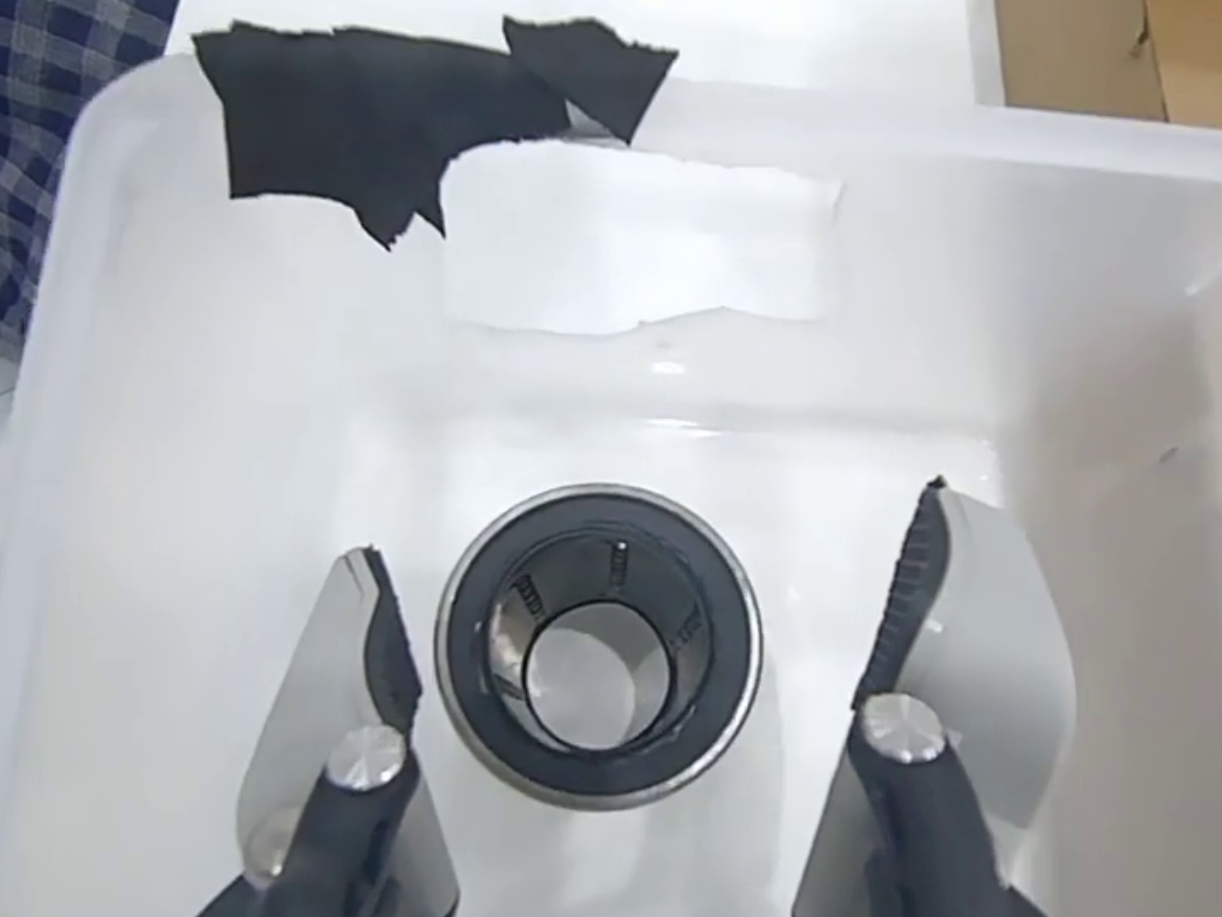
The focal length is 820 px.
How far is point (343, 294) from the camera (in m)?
0.161
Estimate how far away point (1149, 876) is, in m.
0.152
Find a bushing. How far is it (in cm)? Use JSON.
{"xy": [471, 668], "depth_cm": 12.3}
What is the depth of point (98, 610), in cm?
11.8
